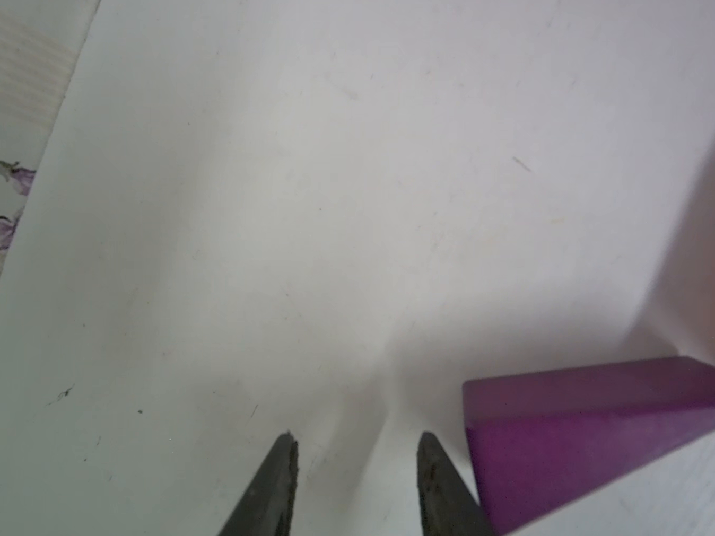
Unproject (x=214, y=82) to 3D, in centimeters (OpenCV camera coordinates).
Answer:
(-5.5, -6.7, 13.4)

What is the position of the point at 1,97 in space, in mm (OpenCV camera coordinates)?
(-164, -74, 161)

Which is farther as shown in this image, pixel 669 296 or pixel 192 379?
pixel 192 379

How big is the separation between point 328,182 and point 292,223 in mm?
19

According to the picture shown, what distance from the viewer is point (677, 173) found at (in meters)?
0.09

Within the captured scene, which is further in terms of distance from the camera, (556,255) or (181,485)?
(181,485)

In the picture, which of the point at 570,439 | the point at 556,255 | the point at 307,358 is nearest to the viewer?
the point at 570,439

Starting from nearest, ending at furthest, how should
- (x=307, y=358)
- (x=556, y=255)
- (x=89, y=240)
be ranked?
(x=556, y=255), (x=307, y=358), (x=89, y=240)

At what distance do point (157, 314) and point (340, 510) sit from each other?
9.5cm

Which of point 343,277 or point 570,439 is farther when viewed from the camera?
point 343,277

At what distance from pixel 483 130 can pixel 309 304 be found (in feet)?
0.25

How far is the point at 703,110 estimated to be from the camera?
90 millimetres

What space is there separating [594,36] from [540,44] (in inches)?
0.54

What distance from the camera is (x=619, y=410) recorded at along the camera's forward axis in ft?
0.25

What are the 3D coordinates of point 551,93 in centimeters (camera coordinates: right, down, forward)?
(5.5, -4.7, 10.0)

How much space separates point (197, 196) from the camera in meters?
0.14

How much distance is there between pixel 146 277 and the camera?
14.3cm

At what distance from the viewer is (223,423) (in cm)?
13.4

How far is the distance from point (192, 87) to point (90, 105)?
0.05 meters

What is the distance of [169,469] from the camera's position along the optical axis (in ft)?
0.46

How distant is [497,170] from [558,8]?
0.151 ft

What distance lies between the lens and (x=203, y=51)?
0.14 meters

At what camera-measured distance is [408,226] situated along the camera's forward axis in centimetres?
11.3
